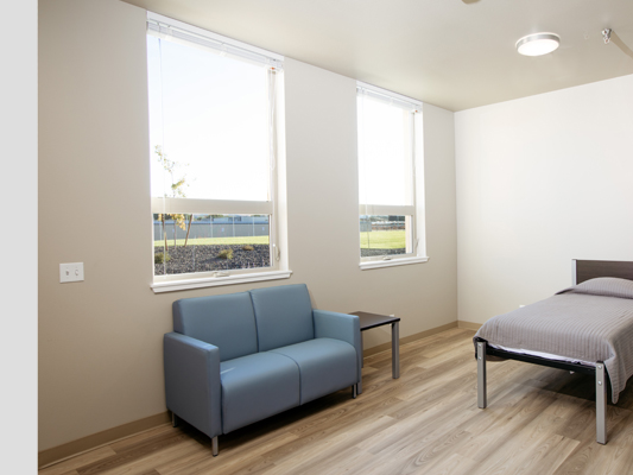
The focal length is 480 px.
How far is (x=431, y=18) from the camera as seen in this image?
2.82 metres

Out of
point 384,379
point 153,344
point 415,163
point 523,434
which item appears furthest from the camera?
point 415,163

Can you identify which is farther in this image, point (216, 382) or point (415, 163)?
point (415, 163)

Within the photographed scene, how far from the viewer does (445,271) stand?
4883mm

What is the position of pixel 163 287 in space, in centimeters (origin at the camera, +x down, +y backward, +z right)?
(29, -298, -87)

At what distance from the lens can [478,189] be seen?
15.8 feet

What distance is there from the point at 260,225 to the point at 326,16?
148cm

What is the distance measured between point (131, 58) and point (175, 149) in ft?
1.79

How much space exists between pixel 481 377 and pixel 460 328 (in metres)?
2.22

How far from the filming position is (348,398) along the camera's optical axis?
3.18 meters

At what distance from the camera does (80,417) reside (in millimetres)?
2676

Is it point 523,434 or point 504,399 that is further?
point 504,399

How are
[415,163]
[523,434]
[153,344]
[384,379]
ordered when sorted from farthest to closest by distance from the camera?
[415,163] > [384,379] > [153,344] > [523,434]

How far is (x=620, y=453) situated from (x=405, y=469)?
1068mm

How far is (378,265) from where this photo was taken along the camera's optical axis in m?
4.19

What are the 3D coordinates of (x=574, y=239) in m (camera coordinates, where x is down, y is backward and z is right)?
(0.02, -4.00, 2.30)

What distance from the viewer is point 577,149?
394 cm

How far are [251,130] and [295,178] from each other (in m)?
0.45

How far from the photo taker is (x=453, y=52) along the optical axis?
10.9 feet

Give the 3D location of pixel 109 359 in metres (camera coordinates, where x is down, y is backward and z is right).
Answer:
(0.65, -2.78, -1.07)

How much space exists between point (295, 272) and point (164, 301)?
37.7 inches

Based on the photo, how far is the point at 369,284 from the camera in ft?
13.5

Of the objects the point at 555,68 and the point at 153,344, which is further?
the point at 555,68
